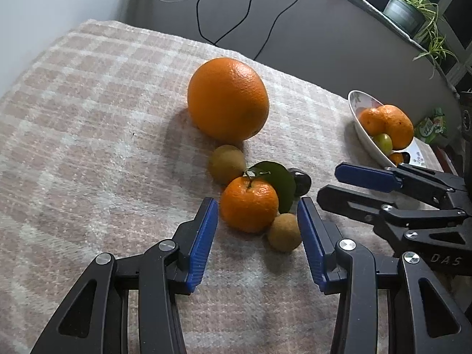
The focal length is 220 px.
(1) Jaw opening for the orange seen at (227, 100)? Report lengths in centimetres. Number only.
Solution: 6.7
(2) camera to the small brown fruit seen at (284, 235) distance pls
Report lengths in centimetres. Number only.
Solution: 13.1
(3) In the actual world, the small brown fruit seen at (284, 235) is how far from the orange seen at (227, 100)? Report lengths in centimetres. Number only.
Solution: 9.9
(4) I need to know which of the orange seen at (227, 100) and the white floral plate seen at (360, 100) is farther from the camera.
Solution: white floral plate
